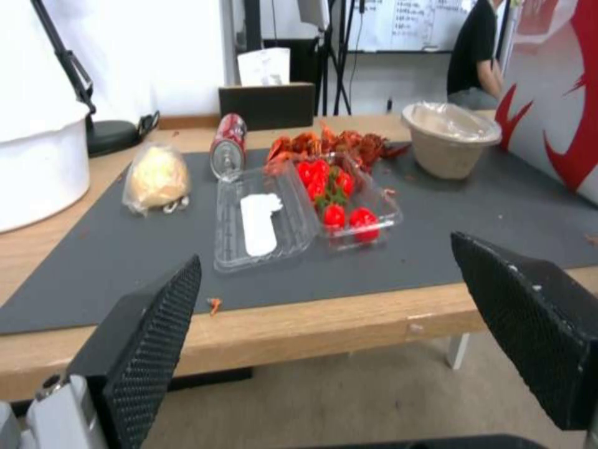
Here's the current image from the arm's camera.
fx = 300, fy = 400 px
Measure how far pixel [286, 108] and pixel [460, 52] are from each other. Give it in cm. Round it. 215
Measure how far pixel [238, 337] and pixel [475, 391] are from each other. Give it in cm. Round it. 120
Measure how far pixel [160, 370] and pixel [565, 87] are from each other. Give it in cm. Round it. 62
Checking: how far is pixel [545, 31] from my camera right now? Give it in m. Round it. 0.49
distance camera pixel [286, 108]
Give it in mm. 742
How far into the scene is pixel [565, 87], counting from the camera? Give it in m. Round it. 0.46
